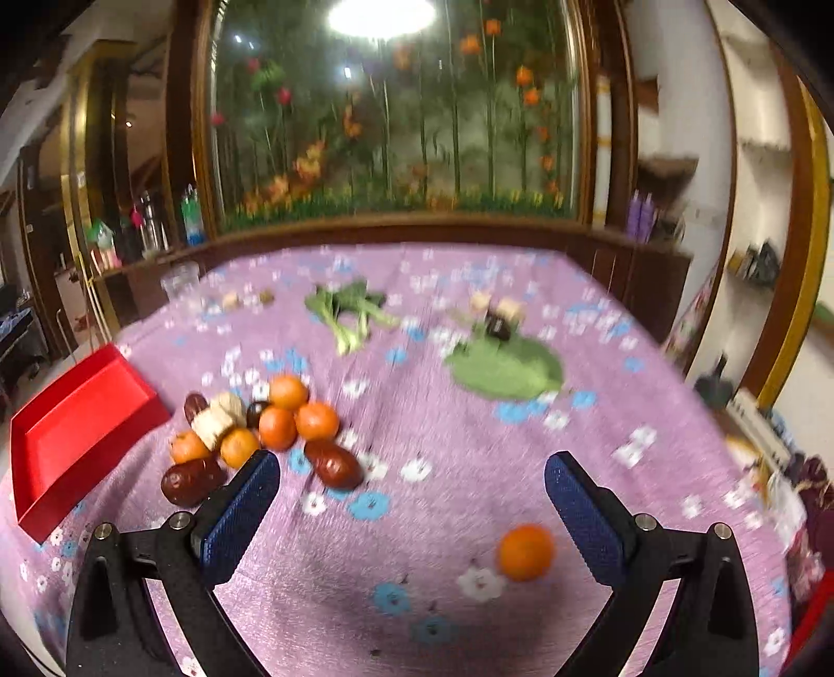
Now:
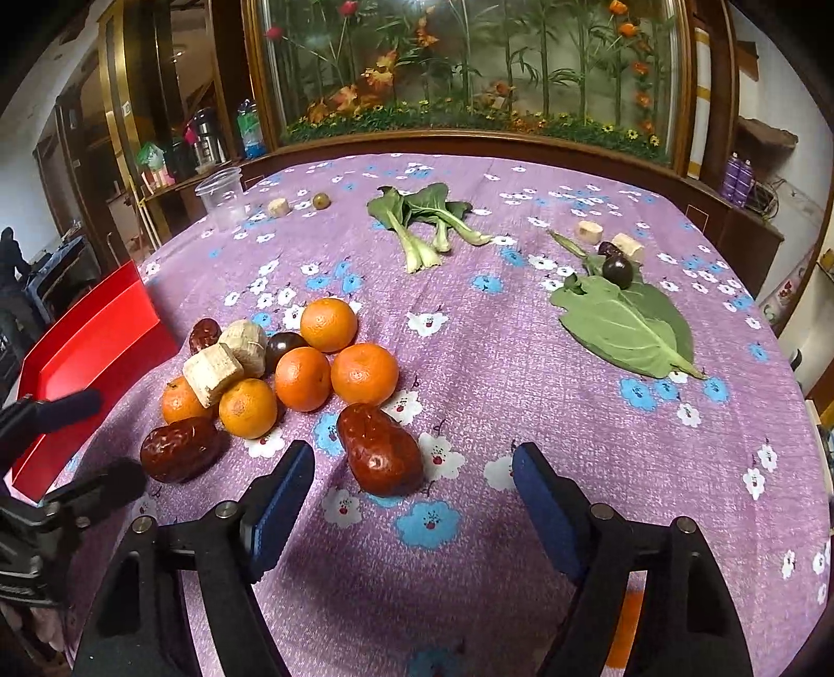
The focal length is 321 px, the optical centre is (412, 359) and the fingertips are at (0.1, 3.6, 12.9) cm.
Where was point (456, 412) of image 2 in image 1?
[380, 439]
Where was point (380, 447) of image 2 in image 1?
[332, 455]
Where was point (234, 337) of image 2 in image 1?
[225, 403]
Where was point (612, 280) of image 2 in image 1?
[494, 340]
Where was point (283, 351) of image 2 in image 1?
[260, 412]
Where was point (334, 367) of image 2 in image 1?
[297, 418]
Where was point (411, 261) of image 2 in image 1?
[341, 346]
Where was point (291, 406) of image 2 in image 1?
[270, 446]
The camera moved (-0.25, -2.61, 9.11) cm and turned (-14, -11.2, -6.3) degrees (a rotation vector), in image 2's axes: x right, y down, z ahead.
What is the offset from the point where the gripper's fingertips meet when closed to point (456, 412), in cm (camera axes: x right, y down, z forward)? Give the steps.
In image 1: (380, 439)
Lens distortion: small
With the camera's turn undone = (380, 439) rotated by (14, 11.2, 6.3) degrees = (439, 358)
Parallax in y = 358 - 412 = -54 px
Pixels from centre = 358 - 359 = -1 px
Depth = (focal length × move down - pixels from centre × move ahead) / parallax = (321 × (-2.61) - (-1) × 9.11) / (-54) = (-837.81 - (-9.11)) / (-54) = -828.7 / (-54) = 15.3 cm
Right of the camera = (x - centre x) × depth / focal length = (456 - 412) × 15.3 / 321 = 2.1 cm
Down from the camera = (y - centre y) × depth / focal length = (412 - 359) × 15.3 / 321 = 2.5 cm
From the fingertips = (right, down, depth) - fingertips = (2.1, 2.5, 15.3) - (0.1, 3.6, 12.9) = (2.0, -1.1, 2.4) cm
Between the fingers? no
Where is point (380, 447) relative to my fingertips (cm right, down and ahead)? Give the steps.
In image 1: (332, 455)
Lens distortion: small
With the camera's turn undone = (332, 455) rotated by (14, 11.2, 6.3) degrees = (393, 367)
Parallax in y = 367 - 447 = -80 px
Pixels from centre = 367 - 359 = 8 px
Depth = (focal length × move down - pixels from centre × move ahead) / parallax = (321 × (-2.61) - 8 × 9.11) / (-80) = (-837.81 - 72.88) / (-80) = -910.69 / (-80) = 11.4 cm
Right of the camera = (x - centre x) × depth / focal length = (380 - 412) × 11.4 / 321 = -1.1 cm
Down from the camera = (y - centre y) × depth / focal length = (447 - 359) × 11.4 / 321 = 3.1 cm
From the fingertips = (right, down, depth) - fingertips = (-1.1, 3.1, 11.4) - (0.1, 3.6, 12.9) = (-1.2, -0.5, -1.5) cm
Between the fingers? yes
